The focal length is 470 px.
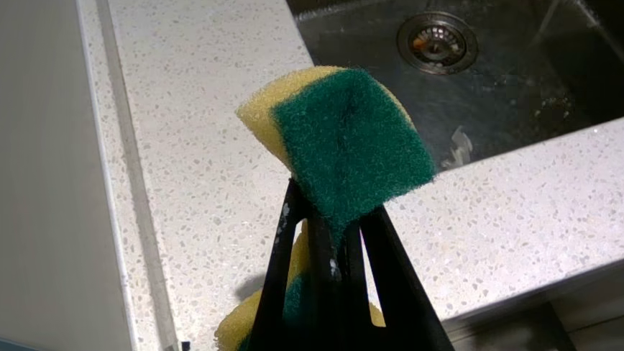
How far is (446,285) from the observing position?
24.9 cm

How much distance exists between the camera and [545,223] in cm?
27.6

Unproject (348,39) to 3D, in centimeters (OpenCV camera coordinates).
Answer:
(4.4, -16.9, 60.0)

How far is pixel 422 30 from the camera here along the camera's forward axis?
61.3 cm

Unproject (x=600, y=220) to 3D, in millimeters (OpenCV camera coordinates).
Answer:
(168, 27, 282)

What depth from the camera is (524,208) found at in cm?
27.9

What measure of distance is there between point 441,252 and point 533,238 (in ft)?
0.184

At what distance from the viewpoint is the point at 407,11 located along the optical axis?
2.066 feet

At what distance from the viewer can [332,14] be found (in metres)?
0.622

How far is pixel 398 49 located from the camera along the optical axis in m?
0.596

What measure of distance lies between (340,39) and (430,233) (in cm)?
39.3

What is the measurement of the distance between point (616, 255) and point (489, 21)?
437 millimetres

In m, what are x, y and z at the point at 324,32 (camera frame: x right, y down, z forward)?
(0.015, -0.179, 0.605)

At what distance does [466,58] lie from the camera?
1.956 feet

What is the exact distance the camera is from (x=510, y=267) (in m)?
0.259
